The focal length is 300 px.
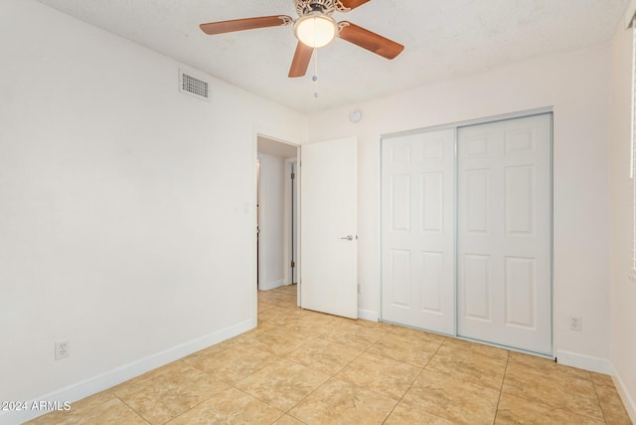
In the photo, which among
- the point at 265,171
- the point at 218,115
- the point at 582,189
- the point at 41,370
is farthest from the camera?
the point at 265,171

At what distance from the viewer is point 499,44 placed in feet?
7.52

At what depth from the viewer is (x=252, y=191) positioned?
321cm

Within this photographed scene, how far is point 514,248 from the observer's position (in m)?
2.64

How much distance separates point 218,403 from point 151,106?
223cm

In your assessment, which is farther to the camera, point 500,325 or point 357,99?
point 357,99

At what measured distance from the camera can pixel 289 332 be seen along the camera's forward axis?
305cm

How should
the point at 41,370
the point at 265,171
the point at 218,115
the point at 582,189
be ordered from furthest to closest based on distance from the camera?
the point at 265,171 → the point at 218,115 → the point at 582,189 → the point at 41,370

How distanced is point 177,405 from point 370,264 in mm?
2244

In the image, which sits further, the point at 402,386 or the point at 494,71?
the point at 494,71

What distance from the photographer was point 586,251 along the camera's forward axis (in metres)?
2.31

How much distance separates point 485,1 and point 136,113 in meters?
2.52

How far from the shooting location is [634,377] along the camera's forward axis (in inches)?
68.6

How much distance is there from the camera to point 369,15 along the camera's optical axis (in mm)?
1936

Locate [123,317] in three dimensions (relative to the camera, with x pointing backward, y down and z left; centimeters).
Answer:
(-219, 77, 143)

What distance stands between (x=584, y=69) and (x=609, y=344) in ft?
6.96

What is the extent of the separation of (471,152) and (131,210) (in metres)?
3.00

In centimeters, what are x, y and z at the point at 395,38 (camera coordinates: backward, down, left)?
(-221, -129, -57)

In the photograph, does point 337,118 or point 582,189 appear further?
point 337,118

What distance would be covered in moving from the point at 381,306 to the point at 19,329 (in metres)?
2.99

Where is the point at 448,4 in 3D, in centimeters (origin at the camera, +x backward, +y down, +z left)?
(-185, -129, -81)

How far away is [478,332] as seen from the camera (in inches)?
111

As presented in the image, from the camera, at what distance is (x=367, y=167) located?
3.46 m
